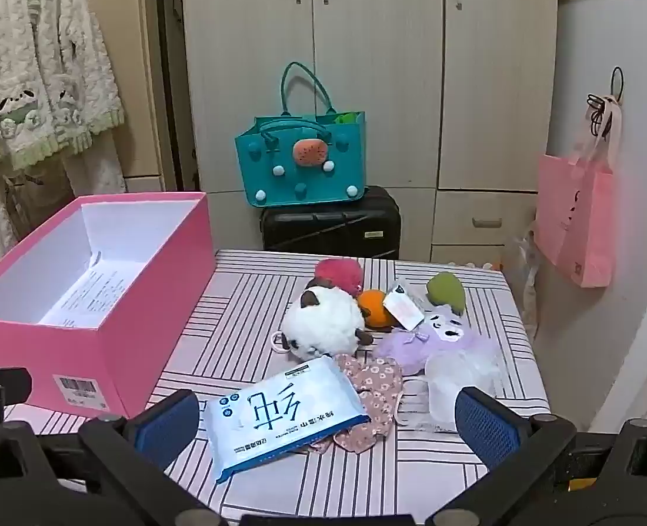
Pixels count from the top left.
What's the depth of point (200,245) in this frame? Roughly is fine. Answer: 50 centimeters.
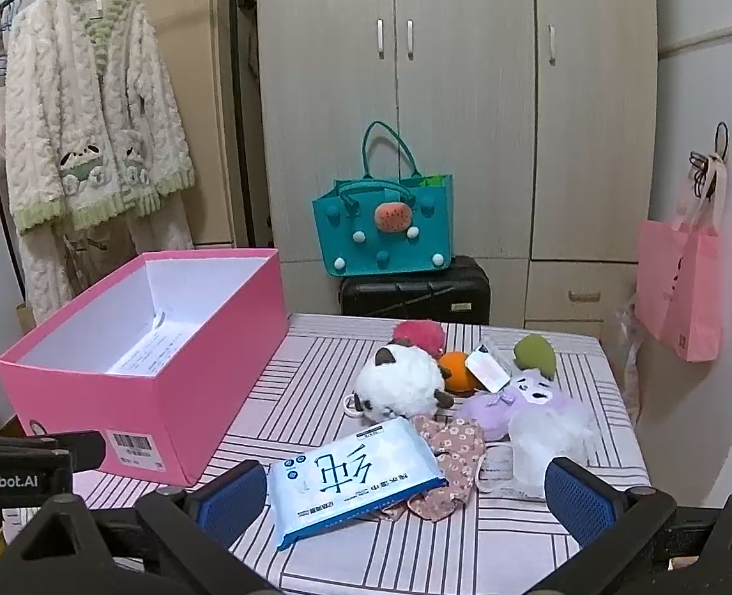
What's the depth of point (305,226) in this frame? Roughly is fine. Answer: 124 centimeters.
